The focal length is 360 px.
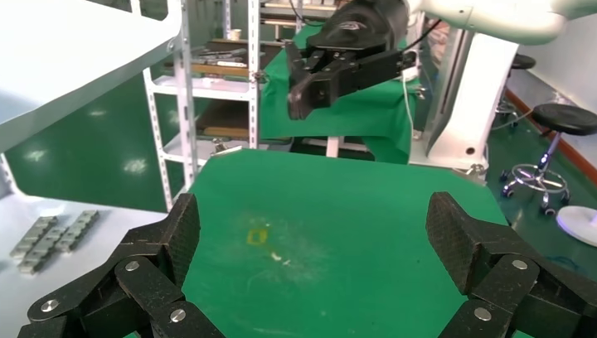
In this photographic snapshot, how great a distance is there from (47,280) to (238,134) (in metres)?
1.175

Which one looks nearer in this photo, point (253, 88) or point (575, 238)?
point (253, 88)

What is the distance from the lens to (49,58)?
409mm

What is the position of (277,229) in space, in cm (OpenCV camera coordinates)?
(-3.5, 10.0, 59.7)

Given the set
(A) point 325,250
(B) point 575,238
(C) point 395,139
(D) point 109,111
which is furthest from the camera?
(D) point 109,111

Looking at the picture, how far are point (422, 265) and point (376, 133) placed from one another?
905 mm

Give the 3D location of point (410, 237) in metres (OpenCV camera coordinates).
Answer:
(0.188, 0.115, 0.607)

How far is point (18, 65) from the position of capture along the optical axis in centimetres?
38.1

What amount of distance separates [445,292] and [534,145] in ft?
9.434

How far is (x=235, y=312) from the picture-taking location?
1.485 feet

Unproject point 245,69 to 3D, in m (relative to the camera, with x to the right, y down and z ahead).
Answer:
(-0.221, -0.417, 1.513)

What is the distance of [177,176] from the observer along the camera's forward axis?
208.4 cm

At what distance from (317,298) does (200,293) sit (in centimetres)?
15.9

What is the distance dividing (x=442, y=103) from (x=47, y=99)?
73.20 inches

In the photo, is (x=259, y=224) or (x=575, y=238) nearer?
(x=259, y=224)

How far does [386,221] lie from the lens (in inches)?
25.14

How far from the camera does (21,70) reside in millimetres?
371

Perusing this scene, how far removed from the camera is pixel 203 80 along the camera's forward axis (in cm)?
150.4

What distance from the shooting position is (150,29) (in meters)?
0.543

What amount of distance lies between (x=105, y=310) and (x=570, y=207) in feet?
8.635

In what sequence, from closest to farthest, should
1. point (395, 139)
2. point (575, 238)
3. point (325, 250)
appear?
point (325, 250) → point (395, 139) → point (575, 238)

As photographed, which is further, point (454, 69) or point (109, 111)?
point (109, 111)

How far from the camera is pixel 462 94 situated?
71.46 inches
